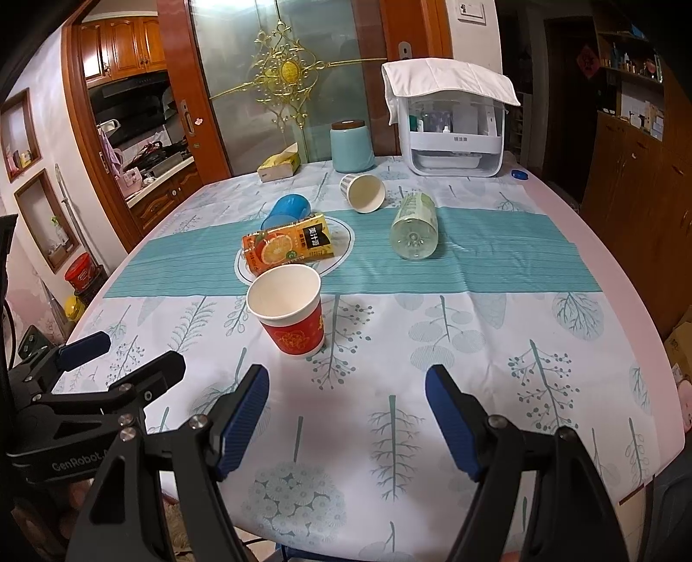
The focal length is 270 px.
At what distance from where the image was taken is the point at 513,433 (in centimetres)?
6.7

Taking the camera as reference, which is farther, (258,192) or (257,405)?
(258,192)

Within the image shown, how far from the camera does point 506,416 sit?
0.188 meters

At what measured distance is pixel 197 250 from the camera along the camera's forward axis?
1.537 ft

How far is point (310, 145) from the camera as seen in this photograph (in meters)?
0.756

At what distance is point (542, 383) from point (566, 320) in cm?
10.2

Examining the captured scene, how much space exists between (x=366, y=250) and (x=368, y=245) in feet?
0.044

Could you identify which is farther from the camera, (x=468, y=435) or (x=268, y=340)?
(x=268, y=340)

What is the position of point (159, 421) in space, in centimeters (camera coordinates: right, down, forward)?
(-21.3, 14.0, 22.0)

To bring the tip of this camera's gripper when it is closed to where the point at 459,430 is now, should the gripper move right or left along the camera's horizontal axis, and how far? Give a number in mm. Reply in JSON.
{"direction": "right", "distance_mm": 39}

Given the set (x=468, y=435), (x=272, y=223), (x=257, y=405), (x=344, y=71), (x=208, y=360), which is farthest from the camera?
(x=344, y=71)

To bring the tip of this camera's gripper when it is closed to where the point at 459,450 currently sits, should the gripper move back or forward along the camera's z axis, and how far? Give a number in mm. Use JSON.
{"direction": "back", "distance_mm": 53}

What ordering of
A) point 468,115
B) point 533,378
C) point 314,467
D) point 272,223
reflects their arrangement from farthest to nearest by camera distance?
point 468,115
point 272,223
point 533,378
point 314,467

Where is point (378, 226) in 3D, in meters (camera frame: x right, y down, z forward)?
(0.052, -0.119, 0.425)

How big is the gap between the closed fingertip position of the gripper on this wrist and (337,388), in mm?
118

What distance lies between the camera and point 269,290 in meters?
0.247

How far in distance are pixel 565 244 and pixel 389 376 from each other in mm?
389

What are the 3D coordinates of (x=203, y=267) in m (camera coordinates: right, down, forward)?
(-0.254, -0.054, 0.419)

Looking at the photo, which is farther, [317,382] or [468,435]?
[317,382]

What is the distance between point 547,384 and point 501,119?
56.8cm

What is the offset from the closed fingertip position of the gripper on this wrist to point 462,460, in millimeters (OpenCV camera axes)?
(38, 19, -58)

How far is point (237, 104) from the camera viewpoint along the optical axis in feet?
2.126

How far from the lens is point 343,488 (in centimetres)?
17.1

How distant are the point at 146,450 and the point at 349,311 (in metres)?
0.257

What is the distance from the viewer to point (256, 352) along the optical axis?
0.278m

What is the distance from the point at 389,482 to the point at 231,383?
184 mm

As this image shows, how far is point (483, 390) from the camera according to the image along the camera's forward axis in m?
0.211
